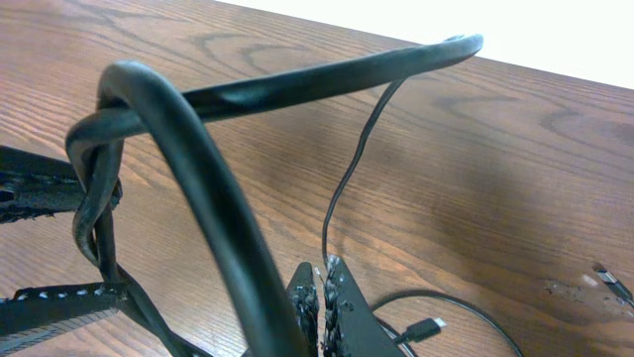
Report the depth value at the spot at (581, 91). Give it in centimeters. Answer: 44.1 cm or so.
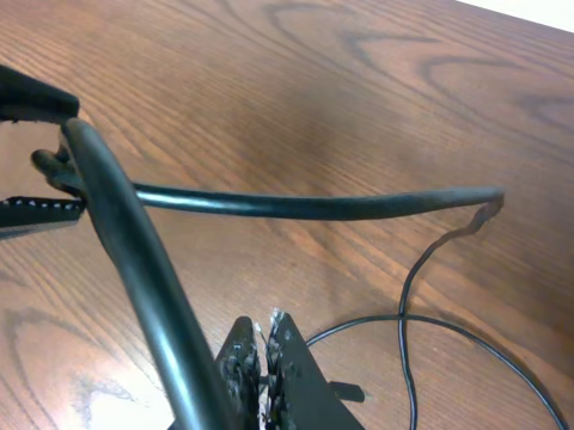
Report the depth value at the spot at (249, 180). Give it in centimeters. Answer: 40.3 cm or so.
